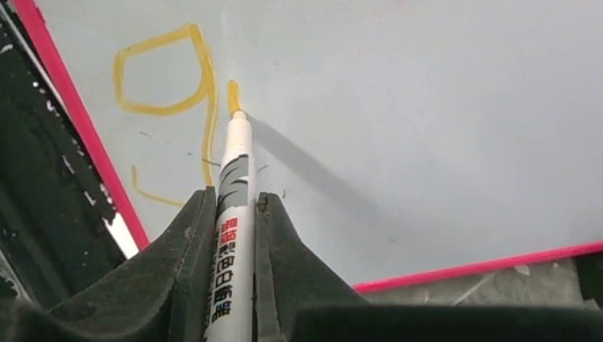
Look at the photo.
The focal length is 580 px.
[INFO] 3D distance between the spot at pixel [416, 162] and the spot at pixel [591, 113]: 61mm
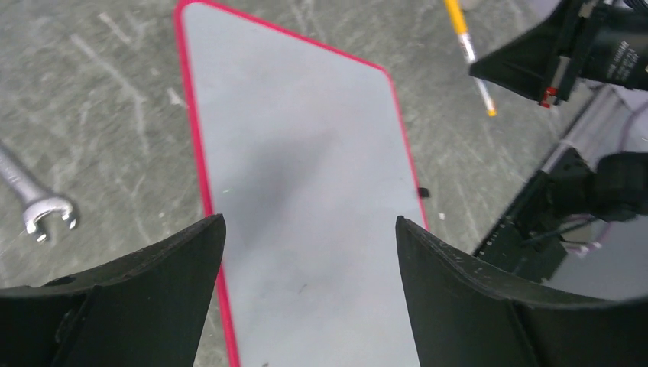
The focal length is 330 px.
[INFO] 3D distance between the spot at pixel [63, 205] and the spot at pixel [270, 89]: 244mm
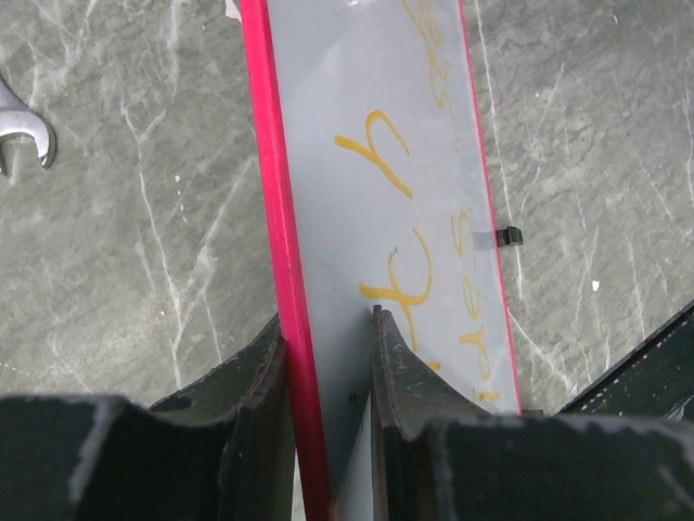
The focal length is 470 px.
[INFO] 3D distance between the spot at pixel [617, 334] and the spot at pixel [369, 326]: 377mm
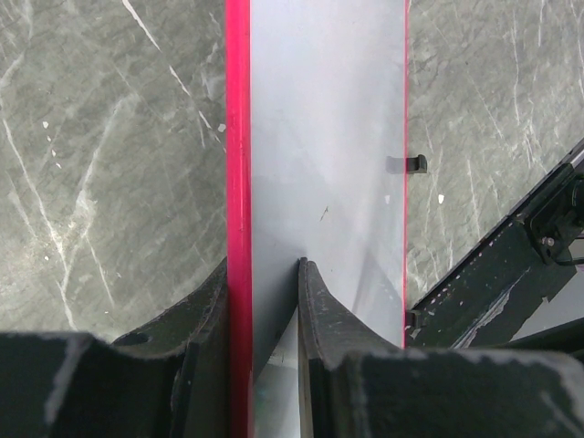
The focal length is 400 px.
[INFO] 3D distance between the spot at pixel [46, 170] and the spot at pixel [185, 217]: 104mm
